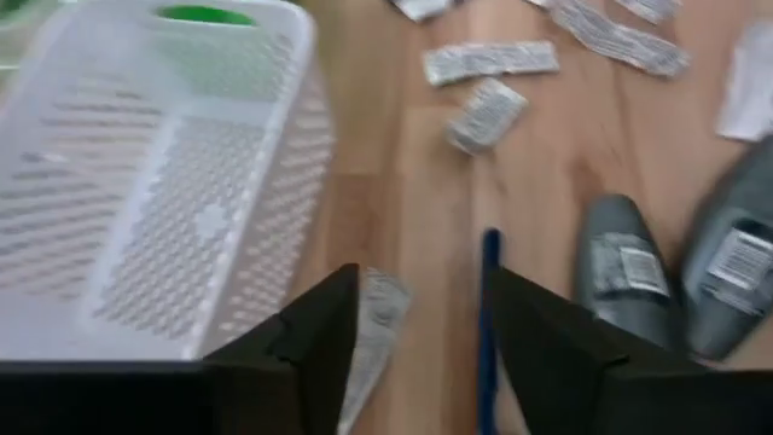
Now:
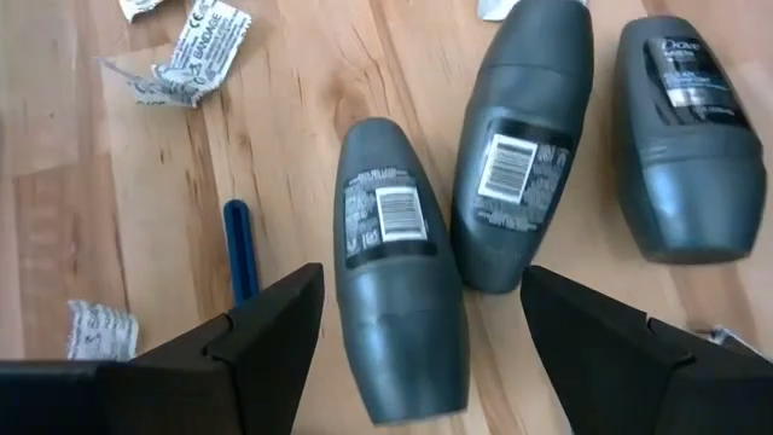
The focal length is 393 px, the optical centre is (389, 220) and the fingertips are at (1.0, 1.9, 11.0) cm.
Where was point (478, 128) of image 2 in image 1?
[715, 221]
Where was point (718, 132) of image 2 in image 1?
out of view
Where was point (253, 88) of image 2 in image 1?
[513, 150]
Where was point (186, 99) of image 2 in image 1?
[466, 147]
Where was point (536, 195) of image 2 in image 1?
[766, 286]
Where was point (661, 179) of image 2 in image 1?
out of view
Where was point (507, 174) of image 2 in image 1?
[740, 263]
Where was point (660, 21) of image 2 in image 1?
out of view
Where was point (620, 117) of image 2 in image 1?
out of view
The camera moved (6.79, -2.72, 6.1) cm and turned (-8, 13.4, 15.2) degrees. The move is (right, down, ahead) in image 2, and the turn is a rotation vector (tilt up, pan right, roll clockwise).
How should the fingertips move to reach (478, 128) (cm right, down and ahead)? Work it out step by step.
In image 1: (715, 221)
Lens distortion: small
Corrected for the turn = (715, 221) rotated by (8, -13.4, -15.2) degrees = (573, 106)
Parallax in x = 573 − 478 = 95 px
Pixels from centre = 573 − 389 = 184 px
Depth = (focal length × move right − pixels from centre × move ahead) ÷ parallax = (393 × 6.79 − 184 × 6.1) ÷ 95 = (2668.47 − 1122.4) ÷ 95 = 1546.07 ÷ 95 = 16.3 cm
Right of the camera = (x − centre x) × depth ÷ focal length = (478 − 389) × 16.3 ÷ 393 = 3.7 cm
Down from the camera = (y − centre y) × depth ÷ focal length = (128 − 220) × 16.3 ÷ 393 = -3.8 cm
From the fingertips = (right, down, depth) − fingertips = (3.7, -3.8, 16.3) − (1.0, 1.9, 11.0) = (2.7, -5.7, 5.3) cm
Between the fingers? no
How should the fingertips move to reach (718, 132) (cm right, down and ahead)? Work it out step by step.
In image 1: out of view, so can't triangulate
Depth by eye ≈ 14.1 cm
Right of the camera ≈ 12.0 cm
Down from the camera ≈ -3.2 cm
From the fingertips = (right, down, depth) − fingertips = (12.0, -3.2, 14.1) − (1.0, 1.9, 11.0) = (11.0, -5.1, 3.1) cm
Between the fingers? no
